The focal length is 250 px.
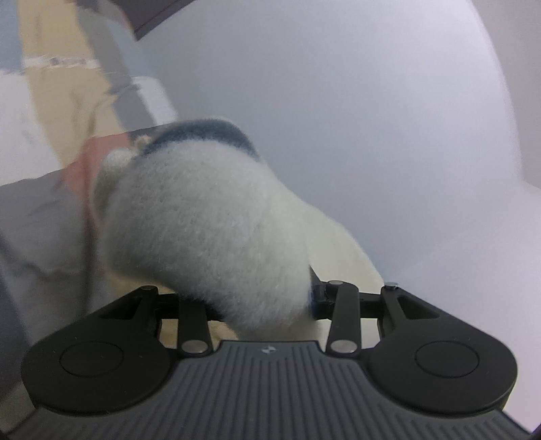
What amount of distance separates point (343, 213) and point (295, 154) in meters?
0.445

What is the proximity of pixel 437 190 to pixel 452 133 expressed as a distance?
392mm

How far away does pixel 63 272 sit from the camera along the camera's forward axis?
20.7 cm

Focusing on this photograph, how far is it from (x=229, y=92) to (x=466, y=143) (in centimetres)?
149.8

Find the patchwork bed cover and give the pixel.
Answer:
(60, 111)

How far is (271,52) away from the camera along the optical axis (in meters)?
1.081

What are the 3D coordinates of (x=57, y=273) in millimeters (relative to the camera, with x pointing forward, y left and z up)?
(198, 232, -58)

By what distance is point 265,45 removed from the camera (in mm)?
1065

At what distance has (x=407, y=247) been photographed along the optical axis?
1.548m

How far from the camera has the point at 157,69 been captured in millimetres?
1092

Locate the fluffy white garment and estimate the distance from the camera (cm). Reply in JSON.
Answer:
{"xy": [210, 237], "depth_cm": 8.7}

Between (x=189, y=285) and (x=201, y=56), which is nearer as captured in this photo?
(x=189, y=285)

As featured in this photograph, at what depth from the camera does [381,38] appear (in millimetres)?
1017

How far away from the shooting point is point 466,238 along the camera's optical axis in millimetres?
1511

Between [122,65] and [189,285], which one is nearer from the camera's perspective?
[189,285]

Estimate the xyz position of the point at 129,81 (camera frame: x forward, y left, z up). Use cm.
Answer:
(53.6, 38.6, 37.8)

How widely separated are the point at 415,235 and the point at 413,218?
0.131 metres

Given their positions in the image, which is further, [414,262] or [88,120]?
[414,262]

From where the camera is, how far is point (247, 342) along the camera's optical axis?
65mm
